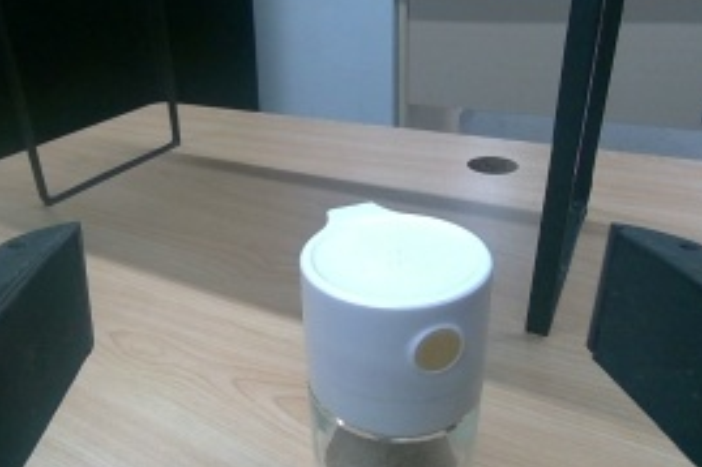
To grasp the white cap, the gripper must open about seven centimetres.
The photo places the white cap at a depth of nineteen centimetres.
